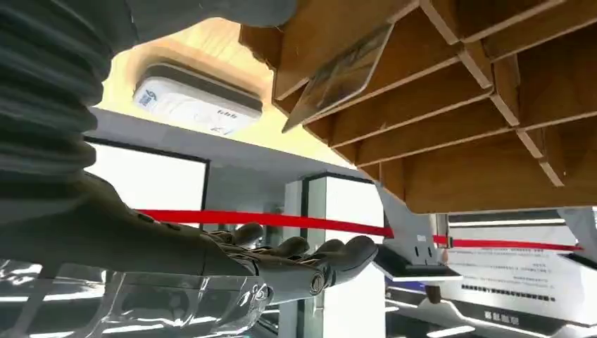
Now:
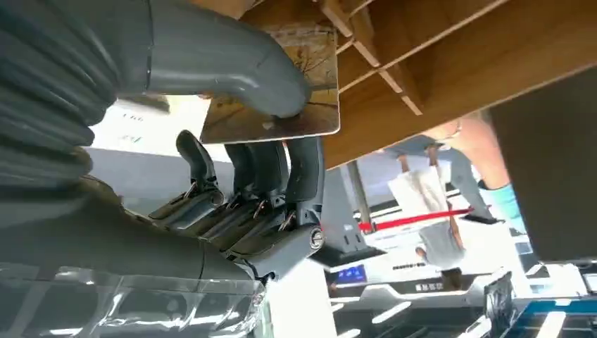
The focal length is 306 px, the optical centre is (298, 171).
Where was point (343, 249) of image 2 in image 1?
[411, 260]
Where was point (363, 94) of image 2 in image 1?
[482, 137]
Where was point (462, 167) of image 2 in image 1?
hidden
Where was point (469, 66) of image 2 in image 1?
out of view
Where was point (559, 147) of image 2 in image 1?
out of view
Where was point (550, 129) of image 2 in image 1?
out of view
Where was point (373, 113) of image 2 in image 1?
[490, 165]
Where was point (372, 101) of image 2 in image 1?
[492, 150]
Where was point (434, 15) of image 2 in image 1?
out of view
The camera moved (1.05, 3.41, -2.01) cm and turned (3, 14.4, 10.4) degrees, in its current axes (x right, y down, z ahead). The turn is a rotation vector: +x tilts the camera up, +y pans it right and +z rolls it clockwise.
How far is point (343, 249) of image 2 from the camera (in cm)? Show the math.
Same point in image 1: (411, 260)
Lens distortion: small
Corrected for the turn = (411, 260) rotated by (-3, -14.4, -10.4) degrees = (345, 257)
Disparity in y = 257 - 249 = 8 px, too small to triangulate
Estimated depth ~ 147.4 cm
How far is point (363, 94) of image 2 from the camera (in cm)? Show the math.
Same point in image 1: (482, 137)
Lens distortion: small
Corrected for the turn = (482, 137) rotated by (-3, -14.4, -10.4) degrees = (382, 133)
Disparity in y = 133 - 94 = 39 px
Pixels from centre = 133 - 171 = -38 px
Depth = (focal length * move down - pixels from centre * move ahead) / disparity = (306 * 3.41 - (-38) * (-2.01)) / 39 = (1043.46 - 76.38) / 39 = 967.08 / 39 = 24.8 cm
